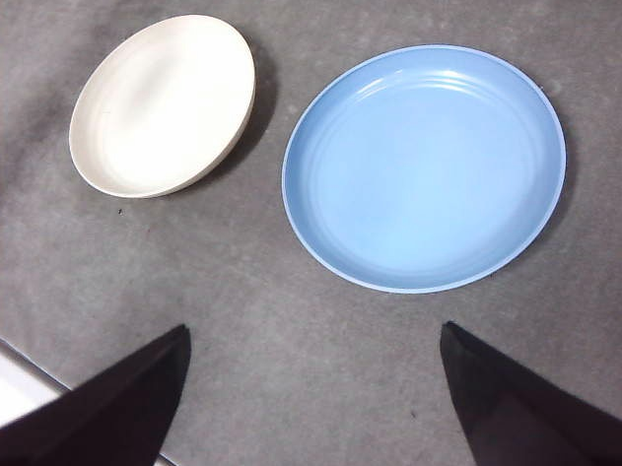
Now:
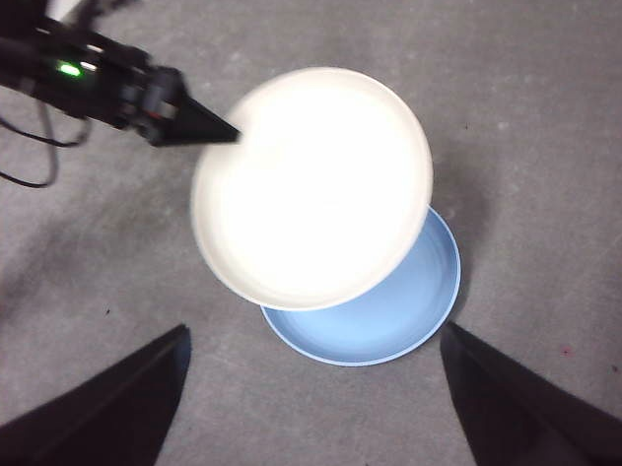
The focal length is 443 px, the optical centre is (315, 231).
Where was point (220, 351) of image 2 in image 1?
[241, 262]
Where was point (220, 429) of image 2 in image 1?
[239, 352]
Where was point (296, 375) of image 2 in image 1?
[329, 297]
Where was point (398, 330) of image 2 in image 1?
[466, 248]
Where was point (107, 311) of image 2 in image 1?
[119, 211]
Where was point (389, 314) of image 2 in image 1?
[455, 227]
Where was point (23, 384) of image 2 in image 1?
[35, 287]
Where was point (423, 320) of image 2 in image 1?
[502, 237]
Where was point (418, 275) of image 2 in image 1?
[500, 175]
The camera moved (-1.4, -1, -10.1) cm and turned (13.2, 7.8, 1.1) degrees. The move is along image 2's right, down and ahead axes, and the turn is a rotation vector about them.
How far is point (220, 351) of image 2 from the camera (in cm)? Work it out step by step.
Same point in image 1: (241, 262)
Lens distortion: small
With the camera's turn undone = (241, 262) rotated by (-13.2, -7.8, -1.1) degrees = (174, 373)
Disparity in x = 174 - 220 = -46 px
Pixels from centre = 174 - 315 = -141 px
Depth = (focal length * move right - pixels from centre * move ahead) / disparity = (443 * (-1.4) - (-141) * (-10.1)) / (-46) = (-620.2 - 1424.1) / (-46) = -2044.3 / (-46) = 44.4 cm
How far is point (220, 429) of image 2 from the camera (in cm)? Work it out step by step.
Same point in image 1: (239, 352)
Lens distortion: small
With the camera's turn undone = (239, 352) rotated by (-13.2, -7.8, -1.1) degrees = (167, 481)
Disparity in x = 167 - 220 = -53 px
Pixels from centre = 167 - 315 = -148 px
Depth = (focal length * move right - pixels from centre * move ahead) / disparity = (443 * (-1.4) - (-148) * (-10.1)) / (-53) = (-620.2 - 1494.8) / (-53) = -2115 / (-53) = 39.9 cm
